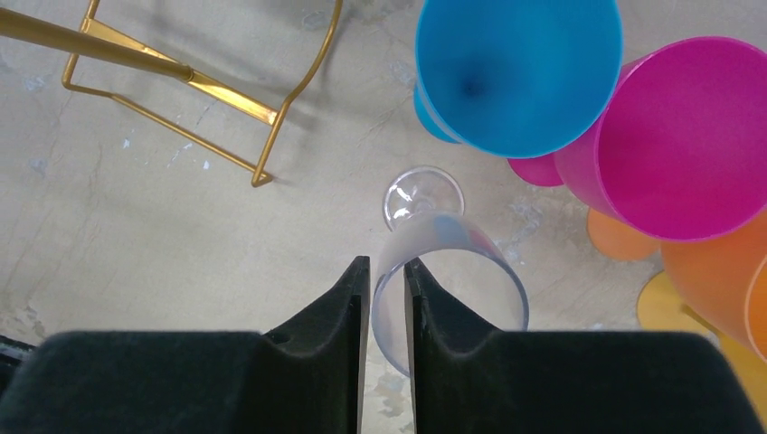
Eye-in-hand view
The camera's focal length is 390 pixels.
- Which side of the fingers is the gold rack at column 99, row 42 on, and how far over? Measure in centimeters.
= left: 13.9
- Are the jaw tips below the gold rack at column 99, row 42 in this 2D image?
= Yes.
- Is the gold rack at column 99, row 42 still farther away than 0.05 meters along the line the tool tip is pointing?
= Yes.
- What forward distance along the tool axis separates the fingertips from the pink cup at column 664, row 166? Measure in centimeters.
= 7.7
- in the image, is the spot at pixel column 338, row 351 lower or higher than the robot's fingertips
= Lower.
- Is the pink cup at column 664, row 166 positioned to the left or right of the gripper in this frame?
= right
